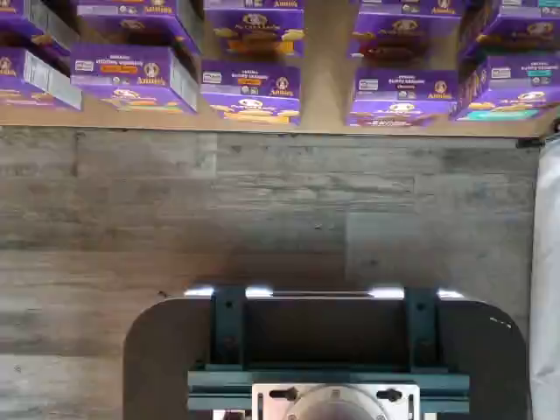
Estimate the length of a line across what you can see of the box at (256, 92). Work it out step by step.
Physical size ≈ 13.9 cm
Edge pixels: (201, 89), (299, 95)
Size in pixels = √((299 - 201)² + (95 - 89)²) = 98 px
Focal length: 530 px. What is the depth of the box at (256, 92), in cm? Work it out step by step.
Depth = focal length · physical size / size in pixels = 530 · 13.9 / 98 = 75.2 cm
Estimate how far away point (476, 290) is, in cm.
100.9
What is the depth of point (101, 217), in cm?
104.1
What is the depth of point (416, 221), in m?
1.016
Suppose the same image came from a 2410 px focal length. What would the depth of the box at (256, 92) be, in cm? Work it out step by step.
Depth = focal length · physical size / size in pixels = 2410 · 13.9 / 98 = 341.8 cm
